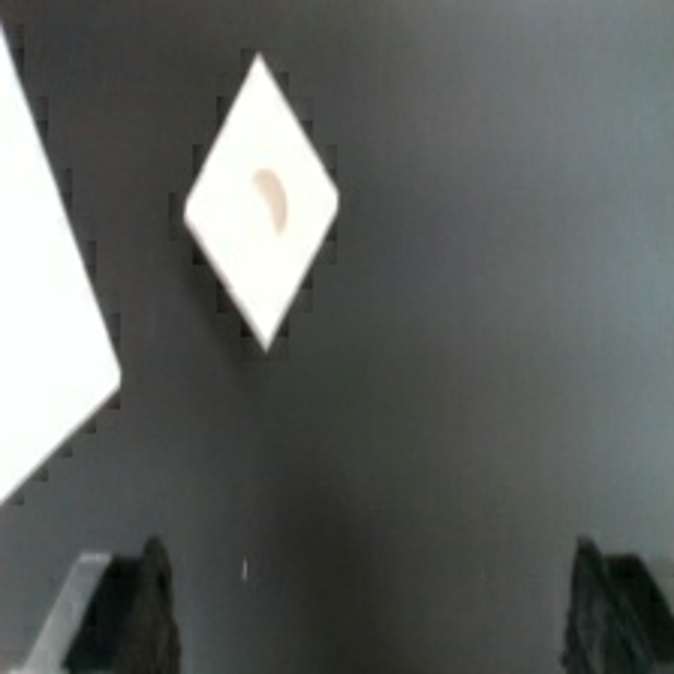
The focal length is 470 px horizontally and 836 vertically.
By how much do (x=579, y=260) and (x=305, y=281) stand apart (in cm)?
9.7

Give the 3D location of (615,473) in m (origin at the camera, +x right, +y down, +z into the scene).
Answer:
(0.102, 0.030, 0.178)

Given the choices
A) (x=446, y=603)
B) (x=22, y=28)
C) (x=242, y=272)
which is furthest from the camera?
(x=446, y=603)

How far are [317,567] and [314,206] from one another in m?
0.08

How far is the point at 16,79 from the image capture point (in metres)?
0.15

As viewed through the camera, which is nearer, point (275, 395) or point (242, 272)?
point (242, 272)

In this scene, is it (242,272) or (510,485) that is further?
(510,485)

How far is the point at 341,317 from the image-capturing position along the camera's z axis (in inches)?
6.59

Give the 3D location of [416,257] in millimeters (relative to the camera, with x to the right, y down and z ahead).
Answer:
(26, -15, 166)

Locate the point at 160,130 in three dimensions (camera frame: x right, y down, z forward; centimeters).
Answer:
(-6.0, -3.8, 15.8)

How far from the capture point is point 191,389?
0.17m

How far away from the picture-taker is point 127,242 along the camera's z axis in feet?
0.53

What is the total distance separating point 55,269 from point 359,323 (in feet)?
0.34

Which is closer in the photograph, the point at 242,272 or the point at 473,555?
the point at 242,272

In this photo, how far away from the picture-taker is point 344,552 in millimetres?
177

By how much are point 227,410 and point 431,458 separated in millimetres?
75

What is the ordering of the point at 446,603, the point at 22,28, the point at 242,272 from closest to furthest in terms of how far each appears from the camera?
the point at 242,272
the point at 22,28
the point at 446,603

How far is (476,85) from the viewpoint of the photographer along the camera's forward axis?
0.16 meters

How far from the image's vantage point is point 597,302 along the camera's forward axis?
17.0 cm

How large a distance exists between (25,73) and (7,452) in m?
0.07

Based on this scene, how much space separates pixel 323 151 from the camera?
0.16 meters

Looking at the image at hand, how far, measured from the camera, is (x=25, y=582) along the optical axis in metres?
0.17

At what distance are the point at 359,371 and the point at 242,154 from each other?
0.204 feet
